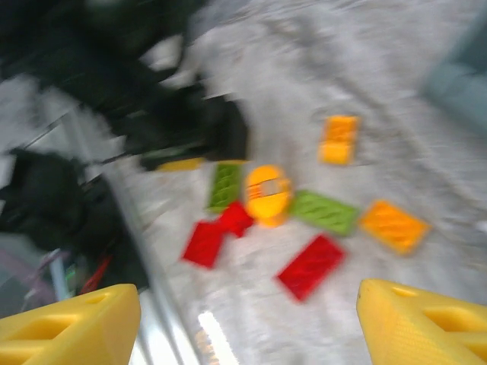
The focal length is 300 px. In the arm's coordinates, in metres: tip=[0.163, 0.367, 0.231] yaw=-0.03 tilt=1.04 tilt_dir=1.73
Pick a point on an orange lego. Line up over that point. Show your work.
Orange lego: at (396, 228)
Spot straight below the gripper: (320, 343)
Gap right in the image ≈ 0.084 m
Gap up in the image ≈ 0.088 m
Image right, in the arm's axes = (cos(yaw), sin(yaw)) = (cos(-0.03), sin(-0.03)) = (1.000, -0.030)
Image up, in the arm's axes = (-sin(yaw), cos(yaw)) = (0.030, 1.000)
Move = gap right * image right + gap up * image up = 0.084 * (1.000, -0.030) + 0.088 * (0.030, 1.000) = (0.087, 0.085) m
Goal = tip + move = (0.163, 0.367) + (0.087, 0.085) = (0.250, 0.452) m
Length of the move = sqrt(0.087^2 + 0.085^2) = 0.122 m
Lined up before the move (within 0.02 m)? 0.122 >= 0.02, so no
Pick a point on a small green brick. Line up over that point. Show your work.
Small green brick: at (323, 212)
Spot straight below the gripper: (320, 343)
Gap right in the image ≈ 0.022 m
Gap up in the image ≈ 0.119 m
Image right, in the arm's axes = (cos(yaw), sin(yaw)) = (cos(-0.03), sin(-0.03)) = (1.000, -0.030)
Image up, in the arm's axes = (-sin(yaw), cos(yaw)) = (0.030, 1.000)
Move = gap right * image right + gap up * image up = 0.022 * (1.000, -0.030) + 0.119 * (0.030, 1.000) = (0.026, 0.118) m
Goal = tip + move = (0.163, 0.367) + (0.026, 0.118) = (0.189, 0.485) m
Length of the move = sqrt(0.026^2 + 0.118^2) = 0.121 m
Lined up before the move (within 0.02 m)? 0.121 >= 0.02, so no
